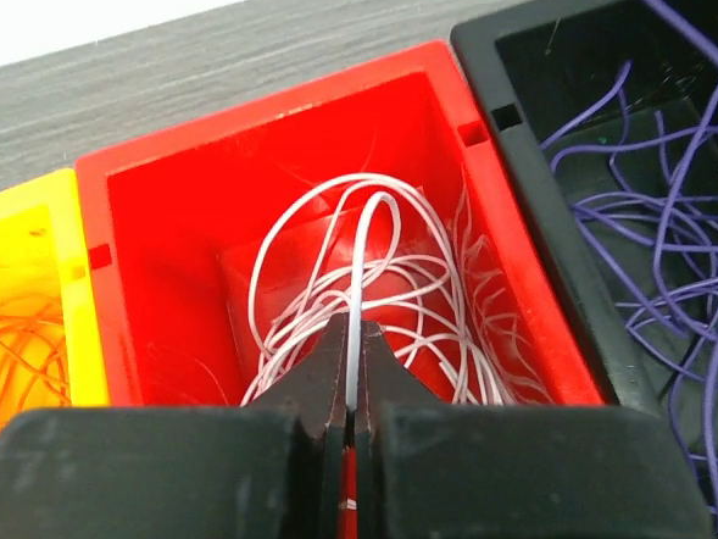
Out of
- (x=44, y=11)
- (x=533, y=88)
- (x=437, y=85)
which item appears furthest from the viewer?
(x=44, y=11)

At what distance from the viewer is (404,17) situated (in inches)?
9.44

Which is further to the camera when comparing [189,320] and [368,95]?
[189,320]

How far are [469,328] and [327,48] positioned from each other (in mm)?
157

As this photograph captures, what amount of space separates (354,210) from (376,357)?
0.112 m

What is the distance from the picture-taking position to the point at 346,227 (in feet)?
0.685

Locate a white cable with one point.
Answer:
(363, 246)

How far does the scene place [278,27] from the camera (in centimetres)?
24.9

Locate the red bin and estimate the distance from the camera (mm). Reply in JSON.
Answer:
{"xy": [152, 228], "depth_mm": 156}

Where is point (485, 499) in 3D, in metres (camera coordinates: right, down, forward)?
(0.008, 0.015, 0.030)

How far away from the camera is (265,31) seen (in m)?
0.250

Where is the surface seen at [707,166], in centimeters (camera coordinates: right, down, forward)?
(14.5, -4.3, 19.6)

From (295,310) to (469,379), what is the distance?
7.5 centimetres

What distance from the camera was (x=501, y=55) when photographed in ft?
0.463

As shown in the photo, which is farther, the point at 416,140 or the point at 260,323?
the point at 260,323

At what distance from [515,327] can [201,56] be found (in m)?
0.216

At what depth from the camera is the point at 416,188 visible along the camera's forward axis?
191mm

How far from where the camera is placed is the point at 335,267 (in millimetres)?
204

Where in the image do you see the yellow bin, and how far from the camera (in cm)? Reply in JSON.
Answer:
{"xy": [20, 314], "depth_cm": 20.0}

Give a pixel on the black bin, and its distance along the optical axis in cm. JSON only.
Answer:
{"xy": [544, 76], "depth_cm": 15.3}

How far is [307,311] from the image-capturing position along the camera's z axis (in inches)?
7.58
